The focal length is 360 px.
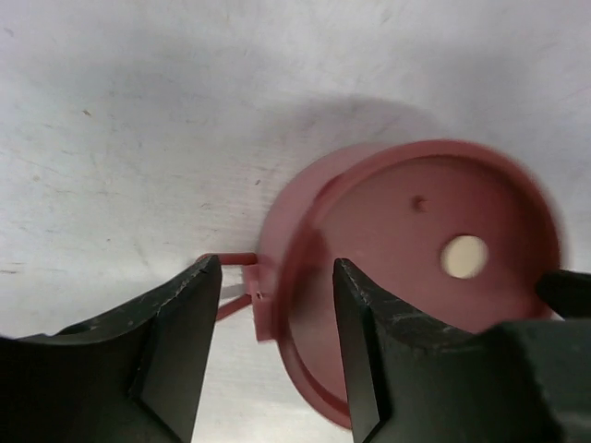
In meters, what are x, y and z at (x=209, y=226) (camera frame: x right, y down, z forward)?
(-0.045, 0.001, 0.208)

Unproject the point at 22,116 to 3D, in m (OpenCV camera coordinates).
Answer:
(-0.133, -0.054, 0.179)

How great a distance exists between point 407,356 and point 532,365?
0.02m

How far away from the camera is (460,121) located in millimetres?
225

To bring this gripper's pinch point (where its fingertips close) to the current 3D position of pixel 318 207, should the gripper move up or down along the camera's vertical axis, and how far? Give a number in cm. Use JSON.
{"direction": "up", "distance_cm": 2.4}

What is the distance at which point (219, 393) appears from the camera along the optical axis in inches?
9.05

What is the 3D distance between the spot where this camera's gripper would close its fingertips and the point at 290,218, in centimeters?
2.6

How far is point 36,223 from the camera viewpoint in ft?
0.62

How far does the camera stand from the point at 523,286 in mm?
180

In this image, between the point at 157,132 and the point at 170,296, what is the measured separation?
122 millimetres

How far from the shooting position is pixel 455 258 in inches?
6.65

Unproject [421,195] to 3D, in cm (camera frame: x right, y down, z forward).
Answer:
(5.9, -1.3, 16.1)

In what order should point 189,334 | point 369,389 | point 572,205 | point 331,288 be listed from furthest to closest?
point 572,205, point 331,288, point 189,334, point 369,389

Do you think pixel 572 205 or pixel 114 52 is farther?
pixel 572 205

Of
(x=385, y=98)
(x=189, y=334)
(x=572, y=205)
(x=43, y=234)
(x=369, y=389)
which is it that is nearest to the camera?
(x=369, y=389)

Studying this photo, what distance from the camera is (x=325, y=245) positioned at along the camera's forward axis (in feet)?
0.51

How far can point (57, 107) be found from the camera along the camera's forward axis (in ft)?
0.59

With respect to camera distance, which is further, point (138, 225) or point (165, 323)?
point (138, 225)

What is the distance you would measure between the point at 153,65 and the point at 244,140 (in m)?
0.06

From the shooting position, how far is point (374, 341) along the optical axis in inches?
2.95

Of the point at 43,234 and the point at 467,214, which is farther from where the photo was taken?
the point at 43,234

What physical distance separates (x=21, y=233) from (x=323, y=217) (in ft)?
0.53

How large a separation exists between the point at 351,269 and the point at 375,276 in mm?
43

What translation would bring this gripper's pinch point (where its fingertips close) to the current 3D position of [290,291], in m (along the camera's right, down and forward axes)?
(0.006, 0.011, 0.002)

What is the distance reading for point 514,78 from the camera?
226 millimetres

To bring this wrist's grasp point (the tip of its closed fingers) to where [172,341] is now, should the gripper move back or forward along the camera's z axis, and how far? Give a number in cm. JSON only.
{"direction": "back", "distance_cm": 5.9}

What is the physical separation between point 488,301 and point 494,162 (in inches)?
2.76
